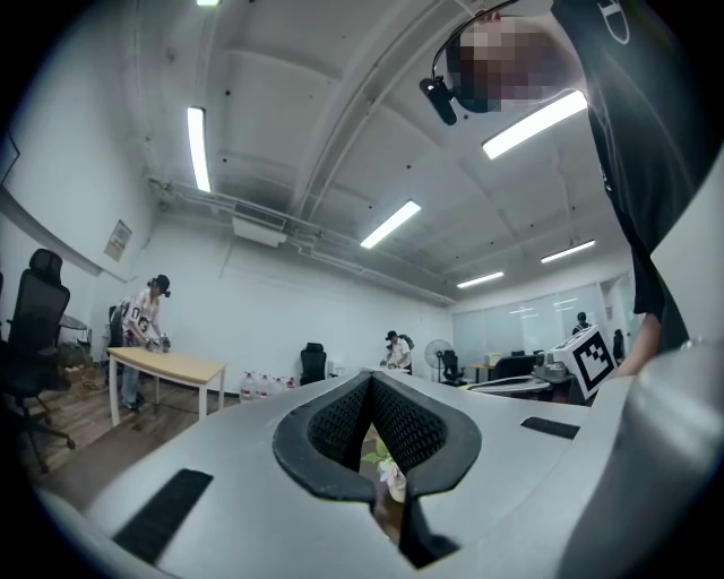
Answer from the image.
So how far away from us is the surface at (449, 377) in this picture? Tell me briefly. -> 453 centimeters or so.
So how far away from us is the surface at (416, 199) in this picture? Tell me briefly. -> 293 centimeters or so.
So how far away from us is the surface at (273, 191) in this picture? Tell me briefly. -> 265 centimeters or so.
So how far away from us is the surface at (508, 191) in this picture? Tell me briefly. -> 237 centimeters or so.
So how far away from us is the surface at (207, 288) in this picture? Tell me briefly. -> 243 centimeters or so.
So how far away from us is the surface at (467, 346) in this picture? Tell me briefly. -> 495 centimeters or so.
